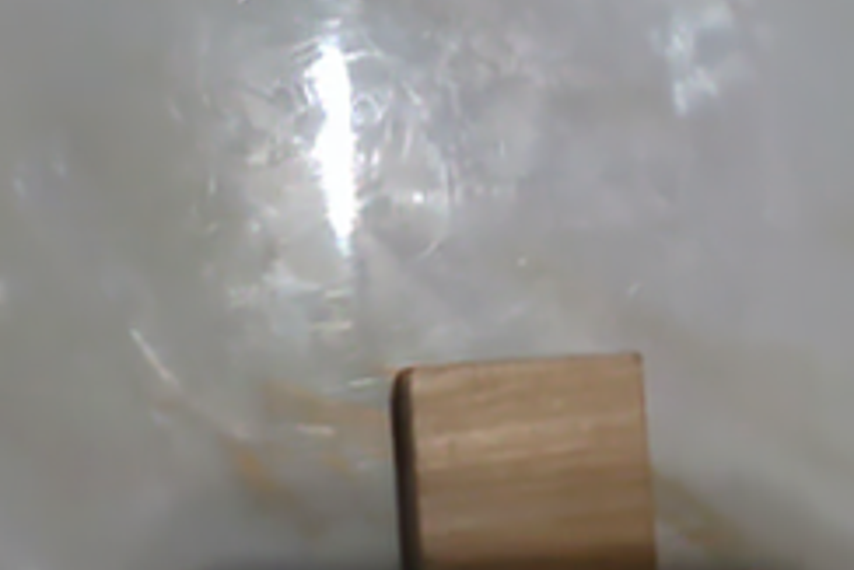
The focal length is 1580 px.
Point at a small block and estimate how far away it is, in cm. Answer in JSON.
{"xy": [523, 452], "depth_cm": 20.4}
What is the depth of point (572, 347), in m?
0.23
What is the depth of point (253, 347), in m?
0.23
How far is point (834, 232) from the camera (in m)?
0.23
